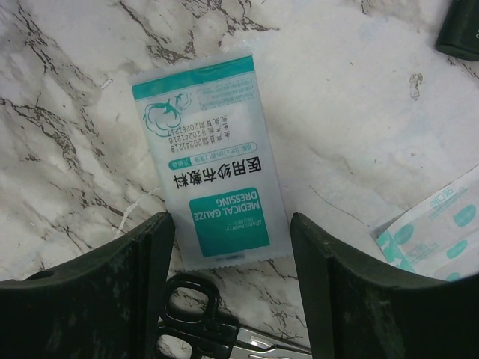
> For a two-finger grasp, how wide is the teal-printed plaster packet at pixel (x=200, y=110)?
2.3 in.
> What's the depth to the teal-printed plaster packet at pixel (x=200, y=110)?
5.6 in.
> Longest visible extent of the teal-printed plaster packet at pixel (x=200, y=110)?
4.1 in.
